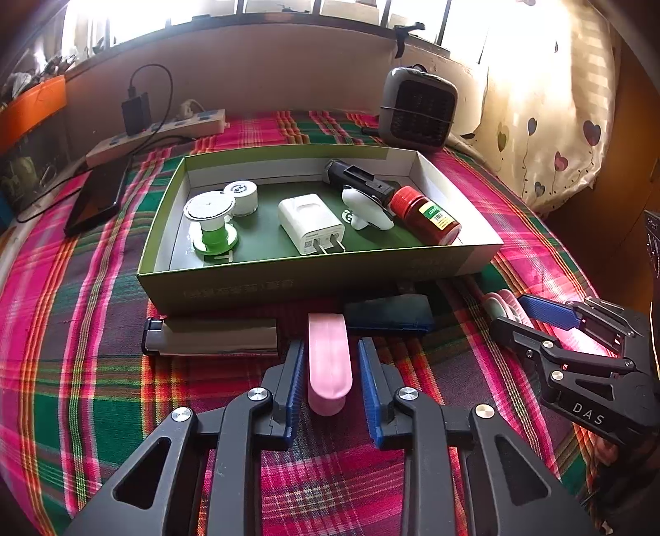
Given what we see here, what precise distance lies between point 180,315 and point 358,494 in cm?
13.4

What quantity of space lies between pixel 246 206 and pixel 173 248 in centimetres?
6.5

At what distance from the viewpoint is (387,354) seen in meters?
0.135

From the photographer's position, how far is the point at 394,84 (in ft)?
0.905

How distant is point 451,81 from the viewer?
411 millimetres

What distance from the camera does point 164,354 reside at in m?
0.108

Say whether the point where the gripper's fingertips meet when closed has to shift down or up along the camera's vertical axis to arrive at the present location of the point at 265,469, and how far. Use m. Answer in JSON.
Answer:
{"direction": "down", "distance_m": 0.051}

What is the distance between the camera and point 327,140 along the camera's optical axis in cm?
31.8

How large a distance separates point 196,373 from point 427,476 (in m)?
0.115

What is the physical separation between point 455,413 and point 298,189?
211 millimetres

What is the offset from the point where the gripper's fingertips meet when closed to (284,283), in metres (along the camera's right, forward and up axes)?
(-0.023, 0.001, 0.033)

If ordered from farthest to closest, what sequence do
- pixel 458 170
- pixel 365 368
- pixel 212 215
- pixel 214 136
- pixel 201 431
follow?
1. pixel 458 170
2. pixel 214 136
3. pixel 212 215
4. pixel 365 368
5. pixel 201 431

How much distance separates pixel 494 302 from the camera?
0.154m

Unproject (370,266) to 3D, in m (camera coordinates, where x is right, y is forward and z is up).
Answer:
(0.022, 0.139, 0.008)

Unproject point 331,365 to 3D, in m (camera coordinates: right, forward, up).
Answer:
(0.001, 0.103, -0.036)

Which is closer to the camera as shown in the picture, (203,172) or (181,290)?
(181,290)

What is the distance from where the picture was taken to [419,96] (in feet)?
0.925

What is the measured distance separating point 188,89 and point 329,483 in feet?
1.865

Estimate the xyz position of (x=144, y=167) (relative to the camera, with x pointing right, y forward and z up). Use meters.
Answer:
(-0.239, 0.241, 0.145)

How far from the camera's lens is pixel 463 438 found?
6.1 cm

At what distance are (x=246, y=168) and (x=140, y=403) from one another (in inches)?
8.19

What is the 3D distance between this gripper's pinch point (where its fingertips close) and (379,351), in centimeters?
2.9

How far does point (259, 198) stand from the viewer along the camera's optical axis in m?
0.207

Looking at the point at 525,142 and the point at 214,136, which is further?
the point at 525,142

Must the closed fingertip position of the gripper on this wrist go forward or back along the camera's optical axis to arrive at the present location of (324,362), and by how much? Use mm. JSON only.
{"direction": "back", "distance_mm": 26}

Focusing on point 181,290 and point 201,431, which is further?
point 181,290

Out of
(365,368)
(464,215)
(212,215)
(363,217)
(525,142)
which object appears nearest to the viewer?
(365,368)
